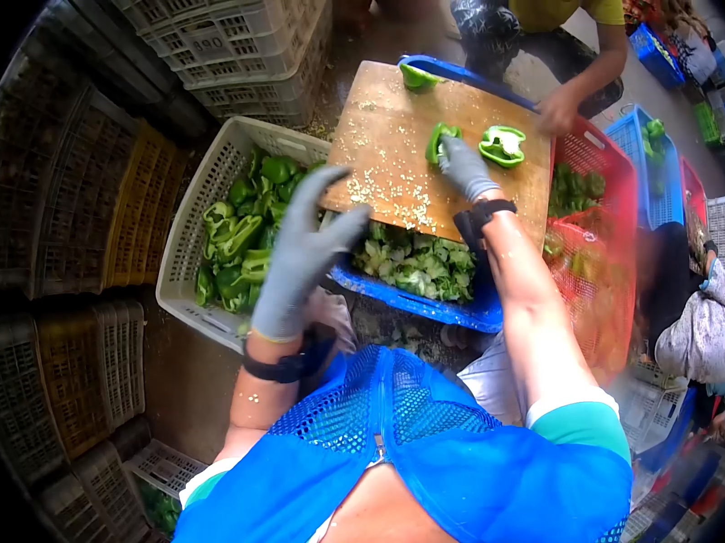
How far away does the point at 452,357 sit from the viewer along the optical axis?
799mm

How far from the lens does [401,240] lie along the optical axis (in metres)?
0.68

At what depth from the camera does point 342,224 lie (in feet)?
0.79

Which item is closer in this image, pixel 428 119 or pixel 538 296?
pixel 538 296

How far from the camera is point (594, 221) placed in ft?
1.96

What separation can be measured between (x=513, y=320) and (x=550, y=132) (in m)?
0.52

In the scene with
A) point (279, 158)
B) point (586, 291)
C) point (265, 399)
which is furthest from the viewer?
point (279, 158)

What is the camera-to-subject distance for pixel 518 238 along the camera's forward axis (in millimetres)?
309

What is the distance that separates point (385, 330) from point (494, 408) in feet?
1.42

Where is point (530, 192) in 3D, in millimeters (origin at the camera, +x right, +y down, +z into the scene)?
(351, -164, 491)

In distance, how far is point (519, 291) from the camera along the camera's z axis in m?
0.29

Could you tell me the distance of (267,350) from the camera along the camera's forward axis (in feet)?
0.84

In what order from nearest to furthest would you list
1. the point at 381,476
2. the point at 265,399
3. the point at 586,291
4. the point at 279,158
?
the point at 381,476 < the point at 265,399 < the point at 586,291 < the point at 279,158

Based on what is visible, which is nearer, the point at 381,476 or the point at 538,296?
the point at 381,476

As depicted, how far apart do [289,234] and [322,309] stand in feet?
0.49

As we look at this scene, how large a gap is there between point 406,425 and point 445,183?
0.42 meters

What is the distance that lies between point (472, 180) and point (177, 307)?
2.134 feet

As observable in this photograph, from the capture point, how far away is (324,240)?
0.24m

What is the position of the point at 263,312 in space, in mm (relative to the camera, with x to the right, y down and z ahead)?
(-93, 39, 250)

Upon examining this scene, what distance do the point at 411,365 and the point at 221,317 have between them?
0.46 m

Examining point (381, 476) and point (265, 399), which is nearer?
point (381, 476)

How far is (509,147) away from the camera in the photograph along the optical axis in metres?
0.45

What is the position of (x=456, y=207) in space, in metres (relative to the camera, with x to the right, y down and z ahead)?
(0.177, -0.122, 0.499)
